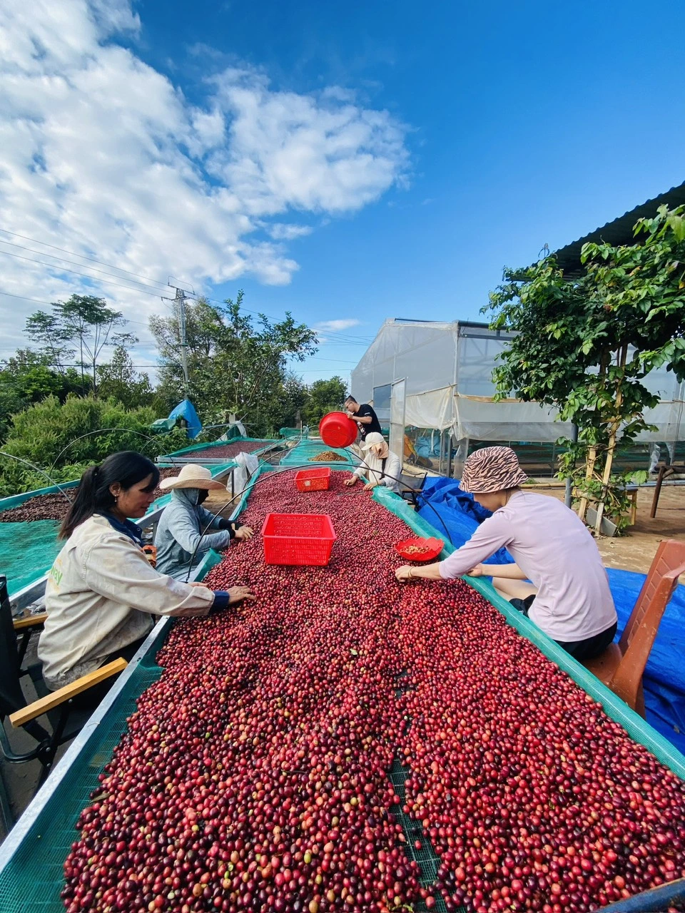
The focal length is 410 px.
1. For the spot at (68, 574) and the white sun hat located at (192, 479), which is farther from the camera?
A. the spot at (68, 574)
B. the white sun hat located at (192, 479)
B.
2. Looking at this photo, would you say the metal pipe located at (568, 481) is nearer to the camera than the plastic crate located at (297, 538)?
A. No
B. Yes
A.
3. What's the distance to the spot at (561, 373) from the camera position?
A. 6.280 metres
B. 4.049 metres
B.
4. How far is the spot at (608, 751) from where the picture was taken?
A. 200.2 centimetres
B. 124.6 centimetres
B.
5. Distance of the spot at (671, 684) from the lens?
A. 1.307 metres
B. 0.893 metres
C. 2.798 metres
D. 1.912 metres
D.
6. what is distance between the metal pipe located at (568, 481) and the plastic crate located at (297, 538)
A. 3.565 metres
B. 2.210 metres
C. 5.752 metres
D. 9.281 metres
A.
